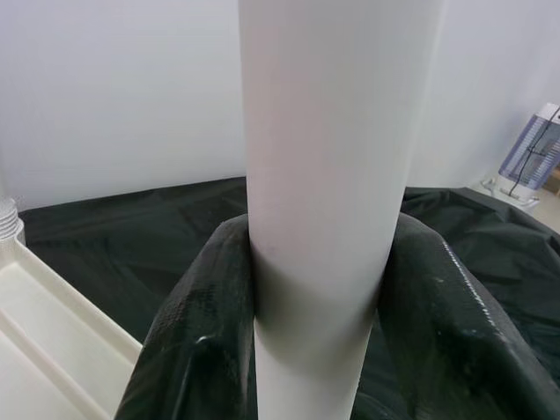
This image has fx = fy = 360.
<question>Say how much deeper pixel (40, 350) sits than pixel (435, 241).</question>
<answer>21.3 centimeters</answer>
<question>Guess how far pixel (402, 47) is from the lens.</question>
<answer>5.5 centimeters</answer>
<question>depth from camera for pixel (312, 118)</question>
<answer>5.8 centimeters</answer>
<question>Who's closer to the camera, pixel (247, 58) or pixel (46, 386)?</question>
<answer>pixel (247, 58)</answer>
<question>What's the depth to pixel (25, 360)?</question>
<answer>27.6 centimeters</answer>
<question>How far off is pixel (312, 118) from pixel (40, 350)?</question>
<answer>32.7 centimeters</answer>
